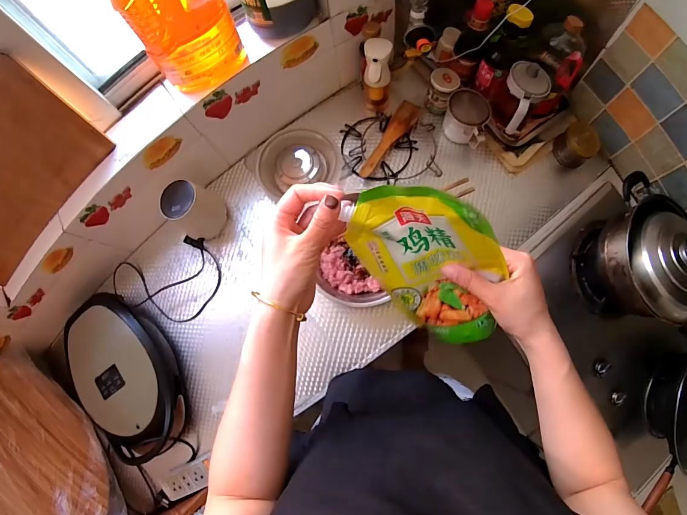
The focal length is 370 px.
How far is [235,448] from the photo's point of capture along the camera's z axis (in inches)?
12.55

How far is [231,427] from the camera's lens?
12.95 inches

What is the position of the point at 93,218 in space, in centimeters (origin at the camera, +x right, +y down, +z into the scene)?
(-44.9, -8.3, 55.5)

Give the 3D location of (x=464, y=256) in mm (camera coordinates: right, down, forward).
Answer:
(118, -2, 347)

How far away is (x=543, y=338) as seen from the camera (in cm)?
32.5

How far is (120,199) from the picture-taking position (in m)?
0.58

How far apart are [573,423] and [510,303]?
14.4 cm

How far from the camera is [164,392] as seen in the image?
609 mm

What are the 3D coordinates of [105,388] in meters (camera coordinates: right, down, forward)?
(-0.483, 0.246, 0.597)

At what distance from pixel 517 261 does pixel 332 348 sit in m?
0.45

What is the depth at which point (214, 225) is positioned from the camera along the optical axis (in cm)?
71.6

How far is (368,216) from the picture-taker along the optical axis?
34.4 centimetres

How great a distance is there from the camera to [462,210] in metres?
0.28

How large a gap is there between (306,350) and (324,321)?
2.64 inches

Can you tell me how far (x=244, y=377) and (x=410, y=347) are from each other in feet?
3.69

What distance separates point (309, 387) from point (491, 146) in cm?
63.3

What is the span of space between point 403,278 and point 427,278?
0.03 meters

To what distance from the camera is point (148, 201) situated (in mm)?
648
